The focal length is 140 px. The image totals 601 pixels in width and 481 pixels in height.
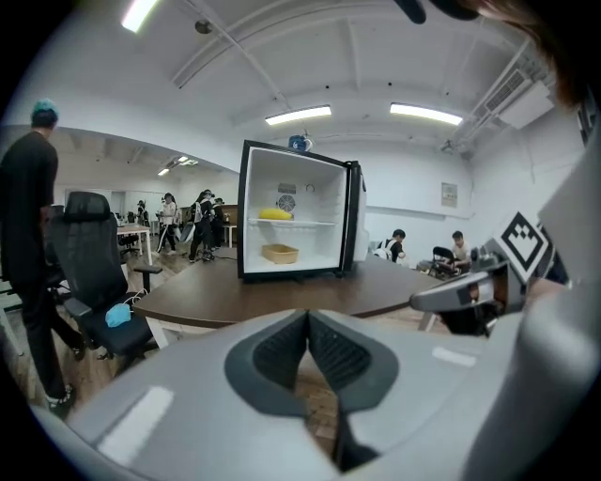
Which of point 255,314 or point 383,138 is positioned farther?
point 383,138

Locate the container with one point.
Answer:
(281, 253)

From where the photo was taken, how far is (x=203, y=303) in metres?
0.326

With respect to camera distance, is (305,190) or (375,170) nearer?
(305,190)

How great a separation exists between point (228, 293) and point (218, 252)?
1.886 feet

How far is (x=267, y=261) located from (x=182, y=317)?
0.354m

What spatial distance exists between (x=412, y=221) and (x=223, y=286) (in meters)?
3.982

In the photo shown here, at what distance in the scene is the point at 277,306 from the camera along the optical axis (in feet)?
1.192

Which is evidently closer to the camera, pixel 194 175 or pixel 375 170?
pixel 375 170

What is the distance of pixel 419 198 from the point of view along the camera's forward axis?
9.331 feet

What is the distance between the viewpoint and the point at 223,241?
406.2cm

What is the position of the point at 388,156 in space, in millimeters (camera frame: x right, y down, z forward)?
(2165, -2112, 2973)

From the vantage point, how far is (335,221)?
0.611m

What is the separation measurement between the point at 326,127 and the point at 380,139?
4.683 ft

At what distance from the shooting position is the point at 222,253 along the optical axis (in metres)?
0.843

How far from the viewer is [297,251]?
0.588 m

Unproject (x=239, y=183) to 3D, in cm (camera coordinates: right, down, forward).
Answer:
(-20.1, -18.0, 41.6)

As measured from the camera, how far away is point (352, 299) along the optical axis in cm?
41.5
